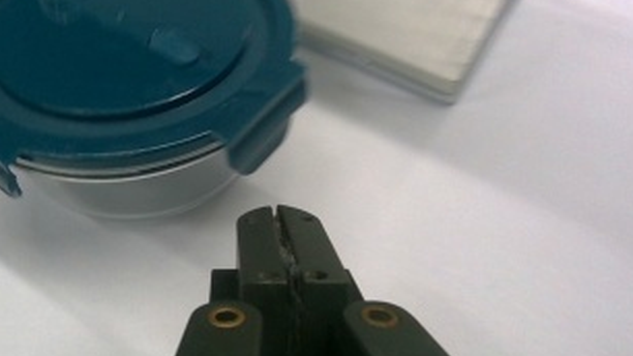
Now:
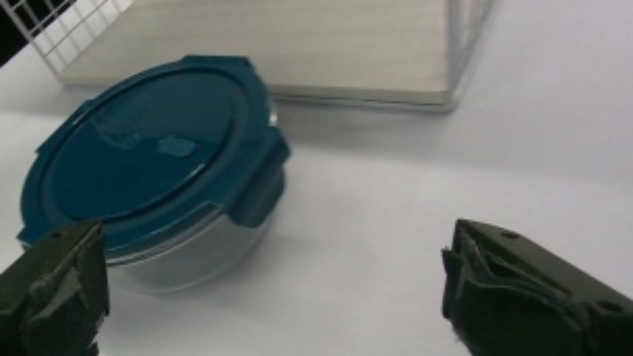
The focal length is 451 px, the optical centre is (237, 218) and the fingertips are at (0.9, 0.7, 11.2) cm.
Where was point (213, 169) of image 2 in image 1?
[218, 92]
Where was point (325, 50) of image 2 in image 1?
out of view
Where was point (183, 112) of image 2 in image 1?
[185, 7]
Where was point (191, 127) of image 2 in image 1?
[195, 29]
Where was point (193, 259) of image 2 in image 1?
[153, 190]
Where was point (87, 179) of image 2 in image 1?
[43, 52]
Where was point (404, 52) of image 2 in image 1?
[421, 24]
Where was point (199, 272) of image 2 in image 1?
[155, 205]
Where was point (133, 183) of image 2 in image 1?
[109, 76]
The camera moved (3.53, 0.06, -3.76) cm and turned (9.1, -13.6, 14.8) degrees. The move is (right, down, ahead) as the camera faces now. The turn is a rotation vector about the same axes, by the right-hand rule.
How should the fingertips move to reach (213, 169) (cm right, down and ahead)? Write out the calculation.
Same point in image 1: (218, 92)
Lens distortion: small
Corrected for the turn = (218, 92) rotated by (-9.1, 13.6, -14.8) degrees = (302, 160)
Disparity in x = 302 - 213 = 89 px
Pixels from centre = 302 - 237 = 65 px
Depth = (focal length * move right - pixels from centre * move ahead) / disparity = (451 * 3.53 - 65 * (-3.76)) / 89 = (1592.03 - (-244.4)) / 89 = 1836.43 / 89 = 20.6 cm
Right of the camera = (x - centre x) * depth / focal length = (213 - 237) * 20.6 / 451 = -1.1 cm
Down from the camera = (y - centre y) * depth / focal length = (169 - 218) * 20.6 / 451 = -2.2 cm
From the fingertips = (right, down, depth) - fingertips = (-1.1, -2.2, 20.6) - (0.9, 0.7, 11.2) = (-2.0, -2.9, 9.4) cm
Between the fingers? no
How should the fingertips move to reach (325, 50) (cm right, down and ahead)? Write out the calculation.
Same point in image 1: out of view, so can't triangulate
Depth ≈ 33.3 cm
Right of the camera = (x - centre x) * depth / focal length = (325 - 237) * 33.3 / 451 = 6.5 cm
Down from the camera = (y - centre y) * depth / focal length = (50 - 218) * 33.3 / 451 = -12.4 cm
From the fingertips = (right, down, depth) - fingertips = (6.5, -12.4, 33.3) - (0.9, 0.7, 11.2) = (5.6, -13.1, 22.1) cm
Between the fingers? no
